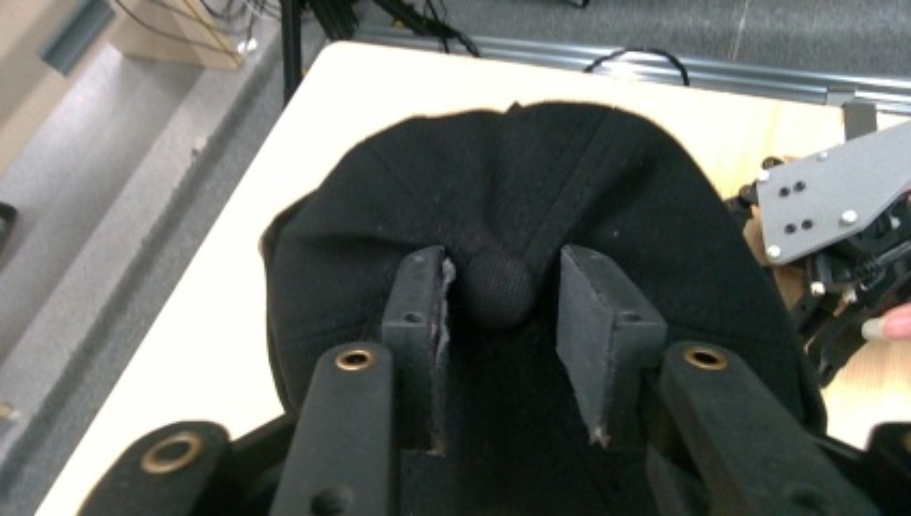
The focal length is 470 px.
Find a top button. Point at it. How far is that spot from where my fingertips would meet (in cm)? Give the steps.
Where the fingertips would meet: pixel (495, 289), depth ≈ 11.4 cm
Top button: pixel (499, 289), depth ≈ 10.2 cm
Forward = object depth - fingertip depth = 10.2 - 11.4 = -1.2 cm
Right of the fingertips ≈ 0.0 cm
Down from the fingertips ≈ -0.1 cm
Distance = √(forward² + right² + down²) = √((-1.2)² + 0.0² + (-0.1)²) = 1.2 cm
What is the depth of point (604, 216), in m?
0.119
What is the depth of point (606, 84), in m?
0.443
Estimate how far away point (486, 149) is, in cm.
13.0
